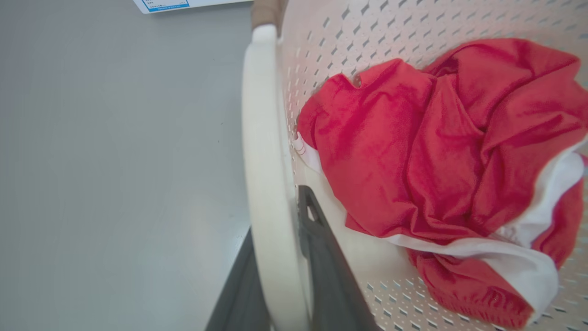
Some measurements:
Prompt: What's the camera depth reading for the spot at (358, 148)?
Response: 17.6 centimeters

Prompt: Work out how far the spot at (147, 171) is from the camera's viewpoint.
Response: 35.1 centimeters

Prompt: Is the spot at (394, 119) nearer the camera than the spot at (182, 73) is?
Response: yes

